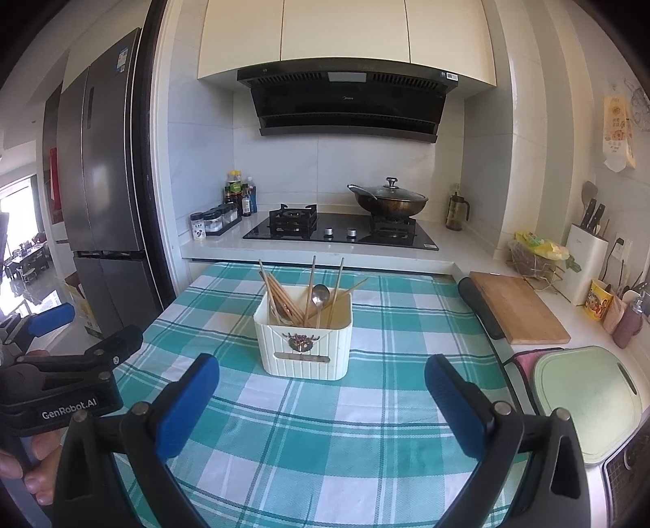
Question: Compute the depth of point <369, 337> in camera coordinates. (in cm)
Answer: 53.8 centimetres

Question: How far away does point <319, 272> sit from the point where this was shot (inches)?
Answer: 31.4 inches

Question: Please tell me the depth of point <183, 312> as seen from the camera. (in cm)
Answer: 59.9 centimetres

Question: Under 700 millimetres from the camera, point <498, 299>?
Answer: yes

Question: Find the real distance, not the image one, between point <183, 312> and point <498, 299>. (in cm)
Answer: 82.9 centimetres

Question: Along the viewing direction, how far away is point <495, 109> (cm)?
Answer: 64.6 centimetres

